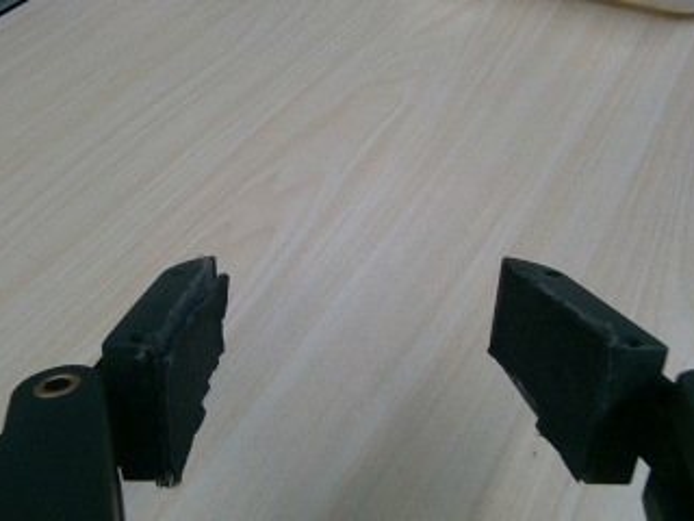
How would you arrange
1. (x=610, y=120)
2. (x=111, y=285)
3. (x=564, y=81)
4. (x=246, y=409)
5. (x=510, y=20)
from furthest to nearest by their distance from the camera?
1. (x=510, y=20)
2. (x=564, y=81)
3. (x=610, y=120)
4. (x=111, y=285)
5. (x=246, y=409)

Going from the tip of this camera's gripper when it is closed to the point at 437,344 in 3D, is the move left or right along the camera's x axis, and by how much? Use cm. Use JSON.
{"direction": "right", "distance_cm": 3.3}

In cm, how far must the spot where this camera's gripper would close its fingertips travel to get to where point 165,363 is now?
5.5

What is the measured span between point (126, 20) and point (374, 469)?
1.241 feet

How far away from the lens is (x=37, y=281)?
0.722 ft

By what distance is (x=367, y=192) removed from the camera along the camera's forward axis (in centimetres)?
23.7

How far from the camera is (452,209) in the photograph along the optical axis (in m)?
0.23

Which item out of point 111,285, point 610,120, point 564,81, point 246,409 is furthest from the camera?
point 564,81

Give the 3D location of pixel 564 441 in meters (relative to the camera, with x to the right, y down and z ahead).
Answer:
(0.037, 0.031, 0.082)

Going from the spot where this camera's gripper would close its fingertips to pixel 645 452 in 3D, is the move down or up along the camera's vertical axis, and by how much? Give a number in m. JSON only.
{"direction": "down", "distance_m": 0.021}

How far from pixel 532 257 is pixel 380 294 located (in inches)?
2.67

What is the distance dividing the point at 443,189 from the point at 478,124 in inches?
2.04

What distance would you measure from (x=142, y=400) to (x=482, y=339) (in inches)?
5.78

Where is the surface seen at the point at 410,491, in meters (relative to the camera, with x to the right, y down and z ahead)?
(0.021, 0.077, 0.158)

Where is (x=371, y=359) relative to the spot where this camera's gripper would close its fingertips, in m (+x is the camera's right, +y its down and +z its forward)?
(0.007, 0.031, 0.072)

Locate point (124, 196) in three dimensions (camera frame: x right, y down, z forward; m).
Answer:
(-0.121, -0.035, 0.249)

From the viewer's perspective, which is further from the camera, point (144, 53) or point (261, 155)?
point (144, 53)

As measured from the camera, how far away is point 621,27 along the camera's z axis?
0.983 feet

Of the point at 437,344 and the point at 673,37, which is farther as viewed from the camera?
the point at 673,37

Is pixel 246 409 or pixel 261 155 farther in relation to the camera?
pixel 261 155

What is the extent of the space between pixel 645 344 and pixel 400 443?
11.2 cm

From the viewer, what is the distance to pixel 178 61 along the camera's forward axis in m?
0.32

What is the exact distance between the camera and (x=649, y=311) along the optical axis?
0.623 feet

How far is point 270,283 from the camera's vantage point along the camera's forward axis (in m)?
0.21

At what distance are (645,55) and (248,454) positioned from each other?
30.3 cm

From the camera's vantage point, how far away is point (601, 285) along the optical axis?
0.650 feet

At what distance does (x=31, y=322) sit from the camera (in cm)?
20.7
